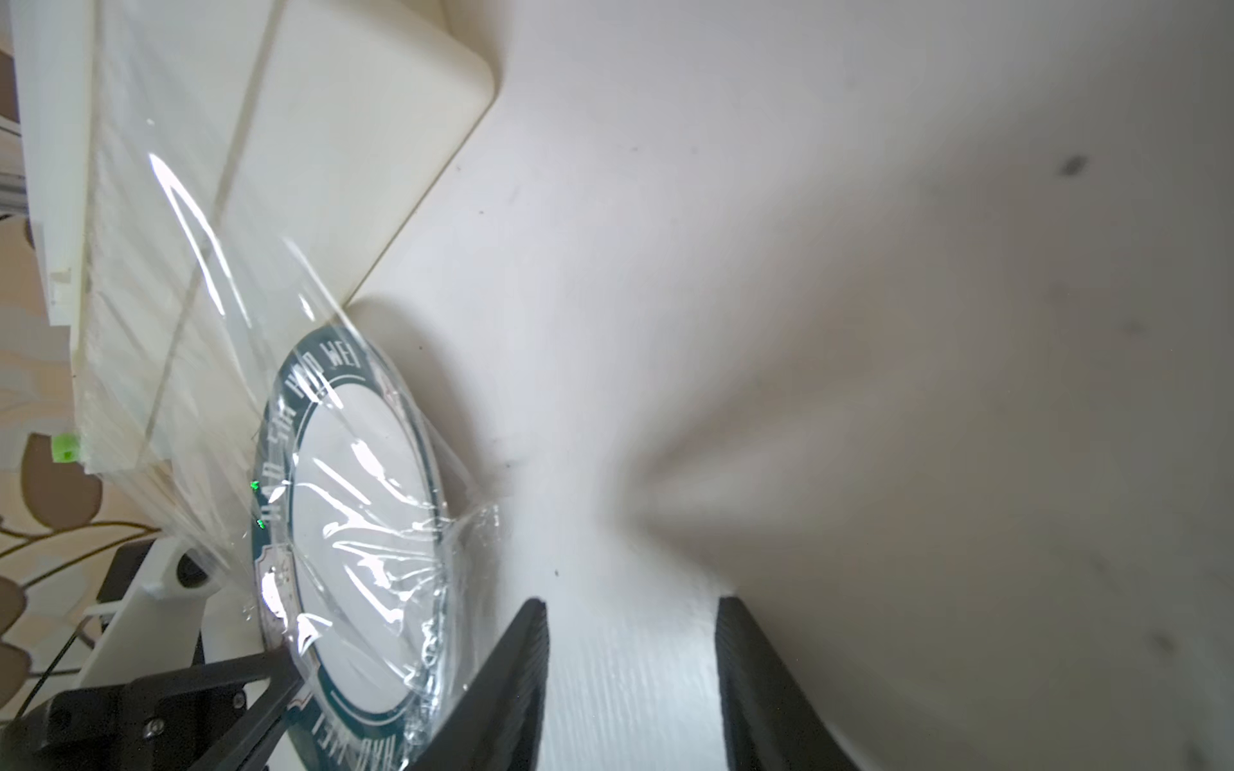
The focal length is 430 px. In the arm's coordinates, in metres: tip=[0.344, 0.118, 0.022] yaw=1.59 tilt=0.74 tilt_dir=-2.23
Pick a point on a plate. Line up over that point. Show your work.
Plate: at (354, 480)
Going straight down, the gripper lands at: (659, 597)
Gap right in the image ≈ -0.145 m
Gap up in the image ≈ 0.008 m
Image right, in the arm's axes = (cos(yaw), sin(yaw)) = (cos(1.59), sin(1.59)) = (-0.019, 1.000)
Image up, in the arm's axes = (-sin(yaw), cos(yaw)) = (-1.000, -0.019)
Move = gap right · image right + gap up · image up = -0.145 · (-0.019, 1.000) + 0.008 · (-1.000, -0.019) = (-0.005, -0.145) m
New position = tip + move = (0.344, 0.118) + (-0.005, -0.145) = (0.339, -0.027) m
Distance to move = √((-0.005)² + (-0.145)²) = 0.145 m
Lined up before the move (within 0.02 m)? 0.145 ≥ 0.02, so no
